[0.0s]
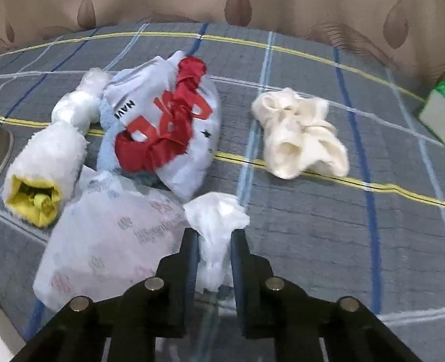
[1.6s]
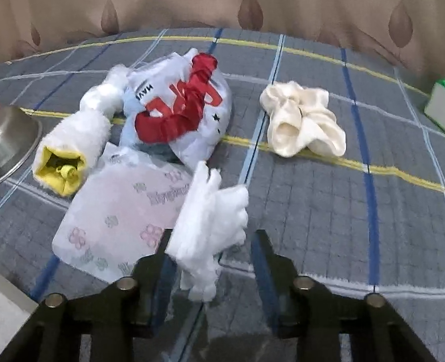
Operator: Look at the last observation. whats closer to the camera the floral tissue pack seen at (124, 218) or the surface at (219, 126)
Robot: The floral tissue pack seen at (124, 218)
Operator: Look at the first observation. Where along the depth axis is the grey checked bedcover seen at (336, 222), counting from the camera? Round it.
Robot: About 6 in
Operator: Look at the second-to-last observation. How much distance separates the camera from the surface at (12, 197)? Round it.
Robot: About 5 in
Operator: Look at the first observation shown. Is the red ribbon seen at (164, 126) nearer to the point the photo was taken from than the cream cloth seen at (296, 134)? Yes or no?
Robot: Yes
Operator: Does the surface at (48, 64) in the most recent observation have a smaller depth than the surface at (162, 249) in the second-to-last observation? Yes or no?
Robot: No
